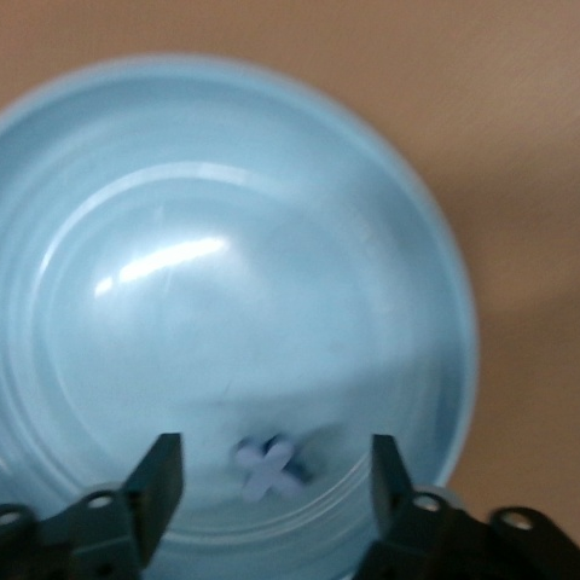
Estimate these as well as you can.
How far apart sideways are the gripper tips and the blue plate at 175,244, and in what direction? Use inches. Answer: Best guess: 1.5 inches to the left.
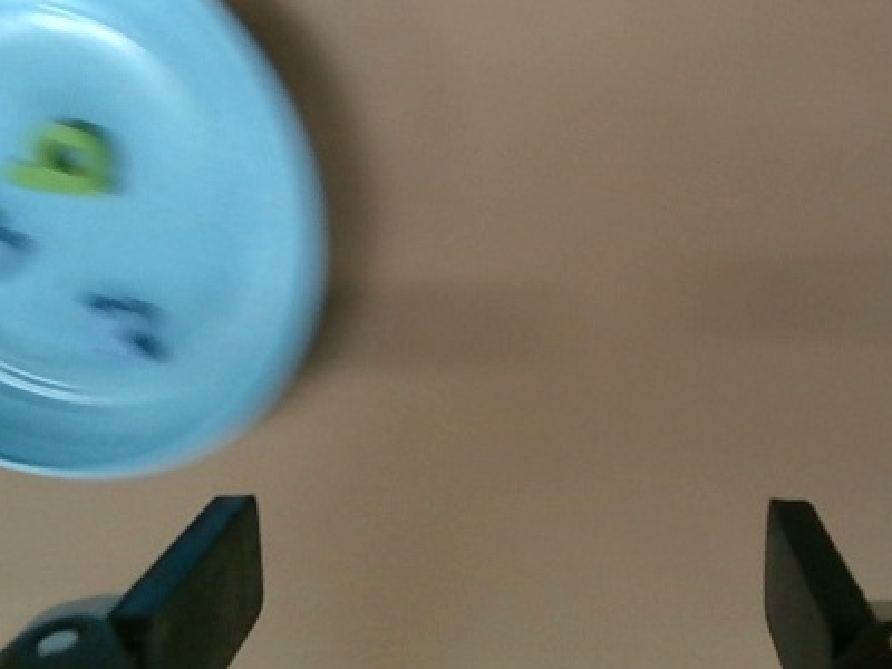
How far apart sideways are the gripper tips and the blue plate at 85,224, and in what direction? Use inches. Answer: Best guess: 6.1 inches to the left.
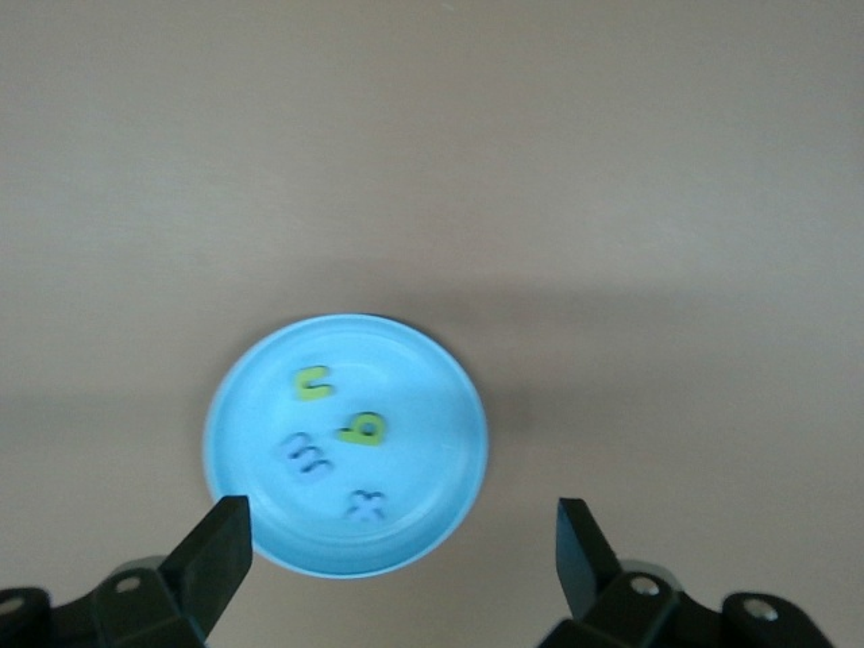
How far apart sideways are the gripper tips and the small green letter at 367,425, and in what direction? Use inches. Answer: Best guess: 1.7 inches to the left.
